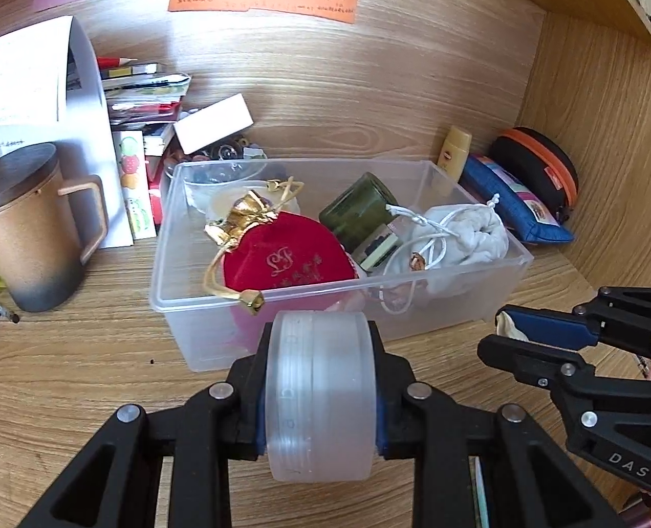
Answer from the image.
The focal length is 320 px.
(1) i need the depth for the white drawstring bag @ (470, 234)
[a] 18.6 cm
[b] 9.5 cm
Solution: a
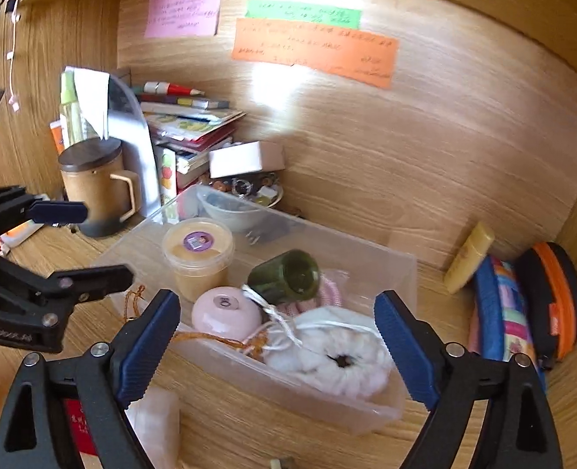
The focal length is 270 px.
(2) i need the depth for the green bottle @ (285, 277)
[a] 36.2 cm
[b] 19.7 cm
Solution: b
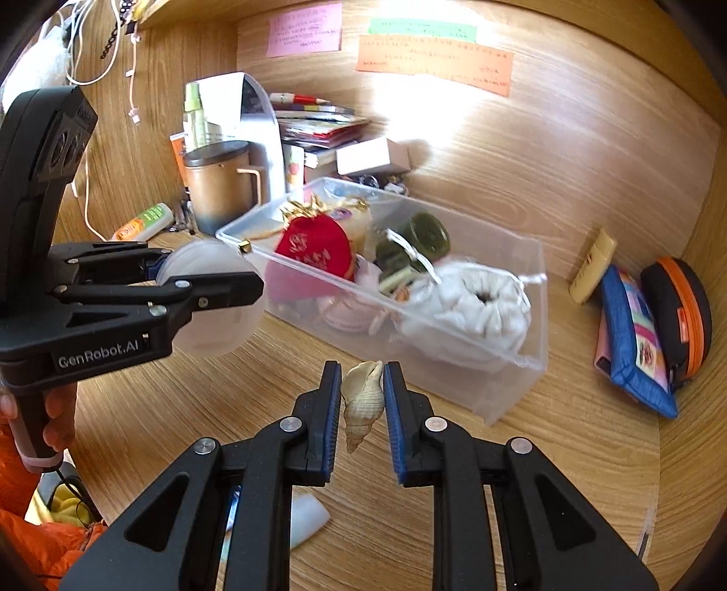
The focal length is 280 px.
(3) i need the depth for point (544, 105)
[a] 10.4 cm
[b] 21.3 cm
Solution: b
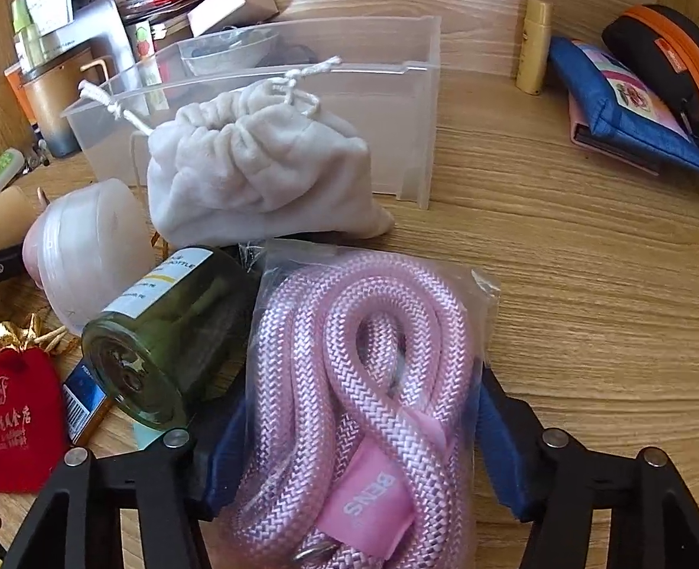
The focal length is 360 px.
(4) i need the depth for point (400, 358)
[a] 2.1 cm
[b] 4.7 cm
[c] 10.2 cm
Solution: c
